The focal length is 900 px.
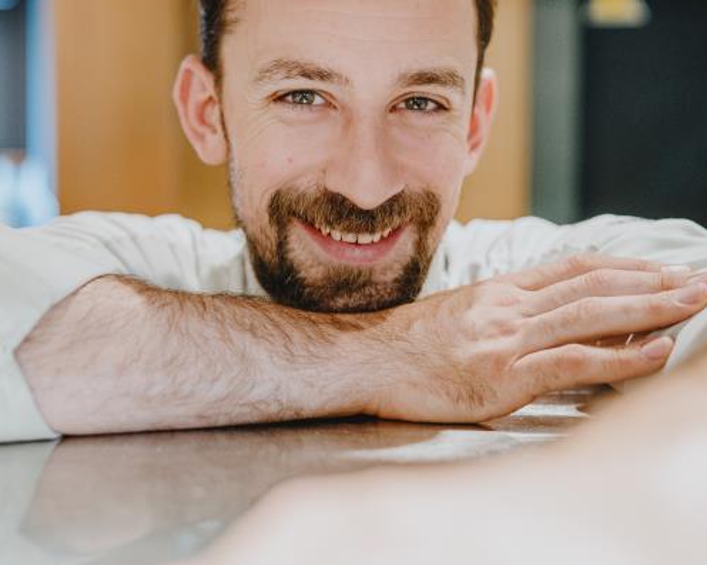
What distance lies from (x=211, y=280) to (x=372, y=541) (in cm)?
99

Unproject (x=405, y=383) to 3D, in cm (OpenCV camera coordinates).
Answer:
(4, 9, 77)

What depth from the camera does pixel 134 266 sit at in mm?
1132

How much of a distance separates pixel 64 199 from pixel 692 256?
247cm

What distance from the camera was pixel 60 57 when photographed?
9.74ft

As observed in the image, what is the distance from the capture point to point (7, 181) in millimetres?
3628

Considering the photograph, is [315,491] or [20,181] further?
[20,181]

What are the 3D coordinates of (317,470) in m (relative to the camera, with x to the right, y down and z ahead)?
(-0.02, 0.12, 0.60)

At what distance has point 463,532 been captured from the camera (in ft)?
1.02

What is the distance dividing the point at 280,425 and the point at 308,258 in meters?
0.41

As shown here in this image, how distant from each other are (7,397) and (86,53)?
2.52 metres

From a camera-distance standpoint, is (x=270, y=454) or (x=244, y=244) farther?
(x=244, y=244)

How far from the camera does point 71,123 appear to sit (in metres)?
3.01

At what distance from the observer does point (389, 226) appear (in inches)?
44.6

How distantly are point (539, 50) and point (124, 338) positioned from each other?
2.86 m

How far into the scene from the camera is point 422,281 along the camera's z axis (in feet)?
3.95

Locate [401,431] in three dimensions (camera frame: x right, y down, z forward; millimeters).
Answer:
(38, 120, 737)

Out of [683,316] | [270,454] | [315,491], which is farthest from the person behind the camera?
[683,316]

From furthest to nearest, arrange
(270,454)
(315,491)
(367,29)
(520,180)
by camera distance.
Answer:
1. (520,180)
2. (367,29)
3. (270,454)
4. (315,491)

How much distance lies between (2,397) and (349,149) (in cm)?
54

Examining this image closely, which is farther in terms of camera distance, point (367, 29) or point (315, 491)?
point (367, 29)

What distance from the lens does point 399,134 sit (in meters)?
1.13

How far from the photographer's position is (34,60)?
374cm
